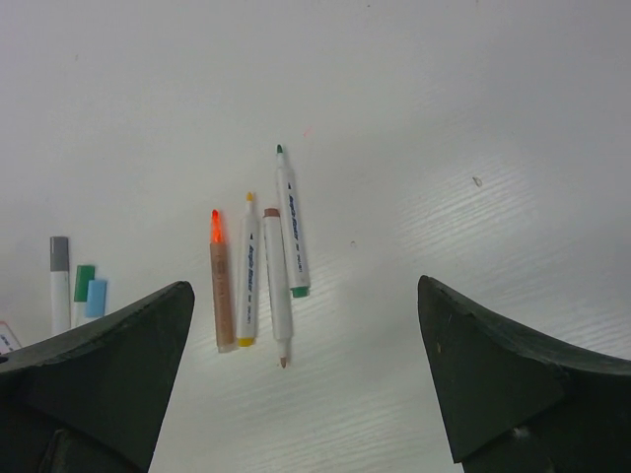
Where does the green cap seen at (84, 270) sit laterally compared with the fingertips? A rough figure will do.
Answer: Left 19 centimetres
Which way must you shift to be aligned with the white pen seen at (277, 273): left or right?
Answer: Left
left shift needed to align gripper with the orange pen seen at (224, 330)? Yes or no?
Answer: Yes
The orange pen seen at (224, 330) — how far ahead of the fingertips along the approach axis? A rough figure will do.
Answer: 5 centimetres
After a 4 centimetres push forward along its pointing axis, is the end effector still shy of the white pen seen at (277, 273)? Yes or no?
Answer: Yes
